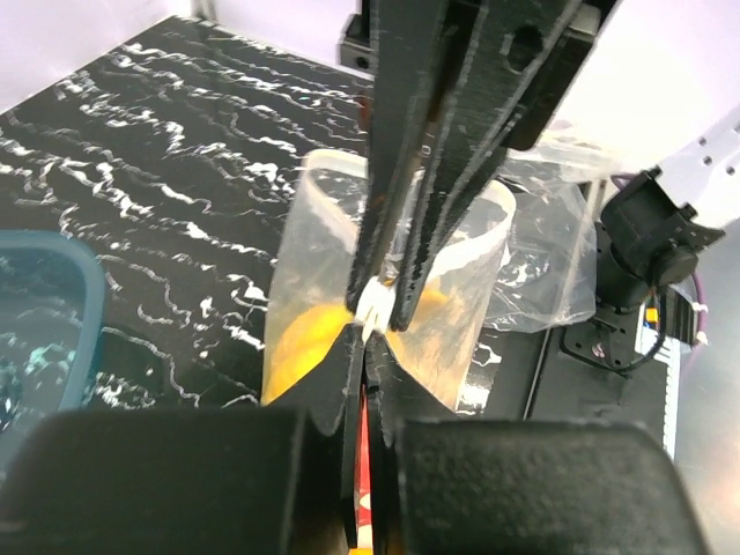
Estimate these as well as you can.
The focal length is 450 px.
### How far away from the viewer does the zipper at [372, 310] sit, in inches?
5.3 inches.

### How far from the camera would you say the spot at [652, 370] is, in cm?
45.1 centimeters.

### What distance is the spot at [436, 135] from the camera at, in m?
0.113 meters.

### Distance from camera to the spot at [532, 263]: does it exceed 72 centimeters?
No.

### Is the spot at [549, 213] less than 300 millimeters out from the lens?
No.

